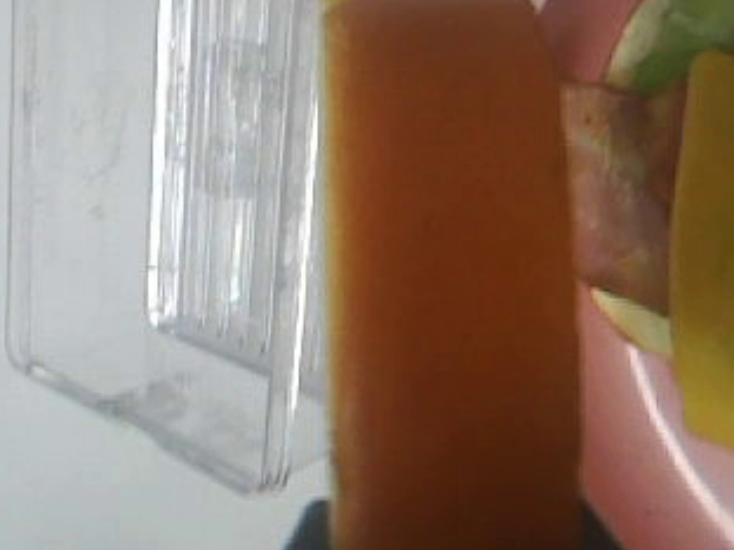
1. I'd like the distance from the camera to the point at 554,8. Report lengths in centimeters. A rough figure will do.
26
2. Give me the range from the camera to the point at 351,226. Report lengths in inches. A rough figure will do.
3
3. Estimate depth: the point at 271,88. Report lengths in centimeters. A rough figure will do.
37
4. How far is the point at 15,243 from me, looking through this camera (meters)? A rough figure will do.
0.39
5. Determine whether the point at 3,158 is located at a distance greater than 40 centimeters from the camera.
yes
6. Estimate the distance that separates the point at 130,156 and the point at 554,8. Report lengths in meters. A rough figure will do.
0.21
